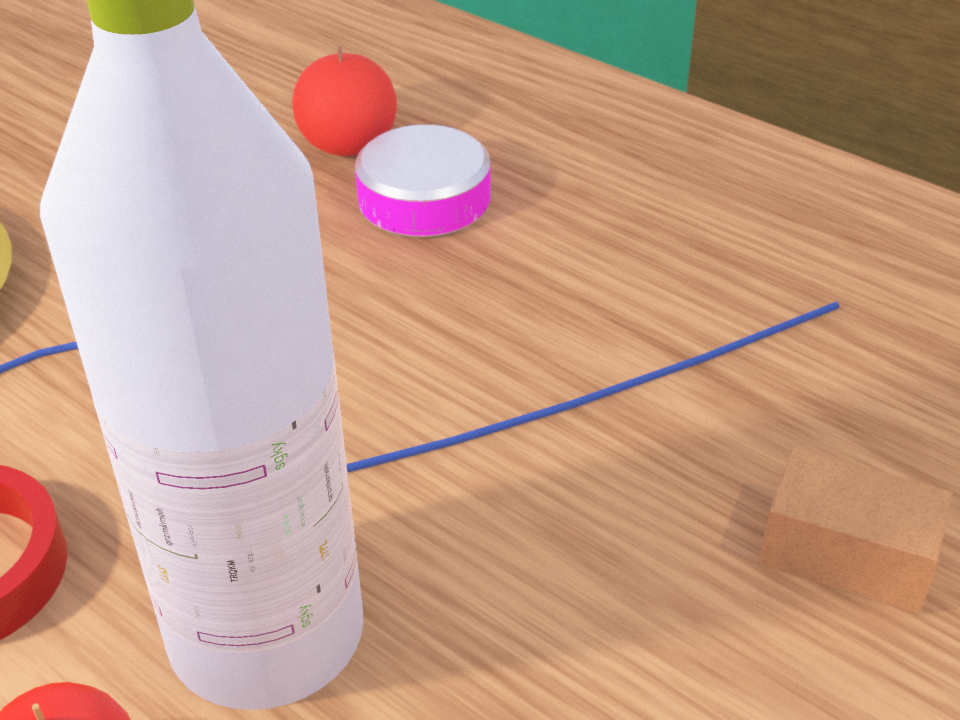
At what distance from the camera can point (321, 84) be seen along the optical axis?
2.682ft

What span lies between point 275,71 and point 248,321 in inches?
23.15

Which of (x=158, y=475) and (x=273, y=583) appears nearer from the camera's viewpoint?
(x=158, y=475)

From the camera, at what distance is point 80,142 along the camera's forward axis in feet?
1.25

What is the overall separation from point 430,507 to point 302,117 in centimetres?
32.5

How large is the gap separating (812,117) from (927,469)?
1783mm

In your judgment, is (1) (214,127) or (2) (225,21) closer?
(1) (214,127)

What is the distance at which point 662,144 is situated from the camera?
868 mm

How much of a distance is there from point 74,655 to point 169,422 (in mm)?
187

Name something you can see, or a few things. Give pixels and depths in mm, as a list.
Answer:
- can (423, 181): 773 mm

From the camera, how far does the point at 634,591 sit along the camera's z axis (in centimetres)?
58.0

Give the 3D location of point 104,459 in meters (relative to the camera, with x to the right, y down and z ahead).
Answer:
(-0.192, 0.051, 0.647)

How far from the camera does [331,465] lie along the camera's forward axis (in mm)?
479

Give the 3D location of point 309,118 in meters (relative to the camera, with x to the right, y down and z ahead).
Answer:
(-0.111, -0.157, 0.825)

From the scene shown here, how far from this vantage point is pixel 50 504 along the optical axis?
0.59m

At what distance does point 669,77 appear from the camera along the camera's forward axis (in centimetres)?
266.3

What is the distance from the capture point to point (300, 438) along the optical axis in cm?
45.1

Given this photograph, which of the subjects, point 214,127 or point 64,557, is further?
point 64,557
